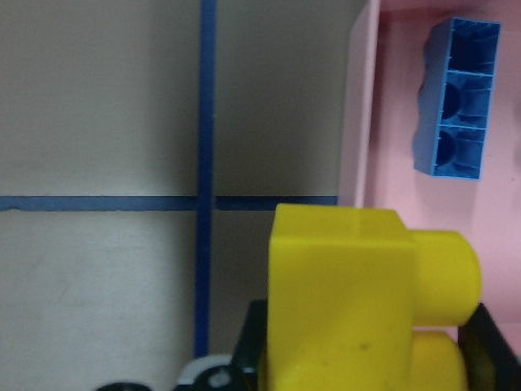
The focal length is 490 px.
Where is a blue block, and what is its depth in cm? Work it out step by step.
Pixel: (460, 50)
Edges: (444, 176), (465, 19)
Span in the image = √((465 − 444)² + (176 − 19)²) = 158 px
Real span ≈ 9.5 cm
Depth = focal length × real span ÷ span in the image = 490 × 9.5 ÷ 158 = 29.5 cm
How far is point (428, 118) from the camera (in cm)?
30.1
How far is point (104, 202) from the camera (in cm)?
30.0
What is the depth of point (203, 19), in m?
0.297
